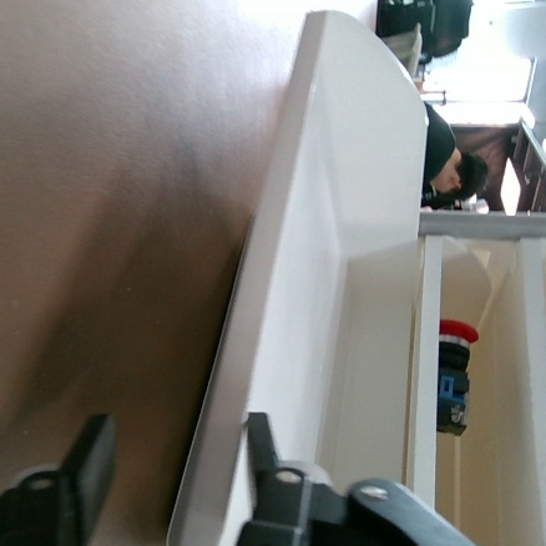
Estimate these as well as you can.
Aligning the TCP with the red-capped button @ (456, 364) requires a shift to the right.
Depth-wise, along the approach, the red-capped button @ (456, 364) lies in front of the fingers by 0.178 meters.
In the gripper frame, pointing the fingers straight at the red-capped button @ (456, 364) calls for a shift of 0.186 meters to the right and 0.030 meters down.
